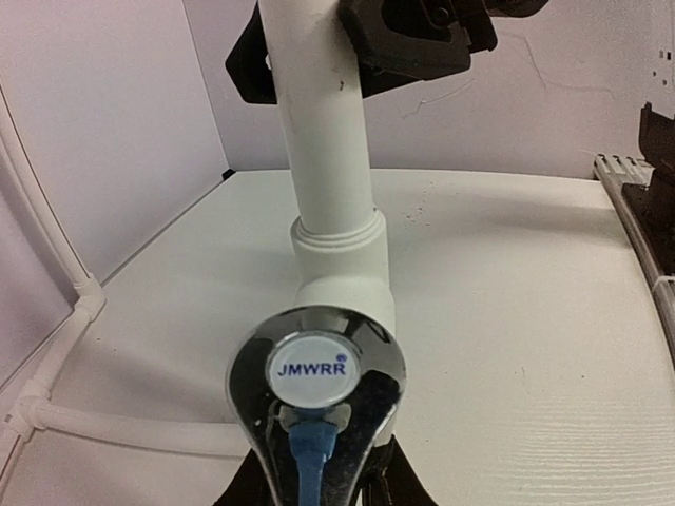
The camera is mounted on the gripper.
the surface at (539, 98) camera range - 45.6 cm
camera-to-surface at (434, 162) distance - 59.4 cm
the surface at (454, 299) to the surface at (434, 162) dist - 33.6 cm
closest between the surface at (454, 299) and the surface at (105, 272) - the surface at (454, 299)
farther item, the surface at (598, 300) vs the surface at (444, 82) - the surface at (444, 82)
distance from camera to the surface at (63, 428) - 24.9 cm
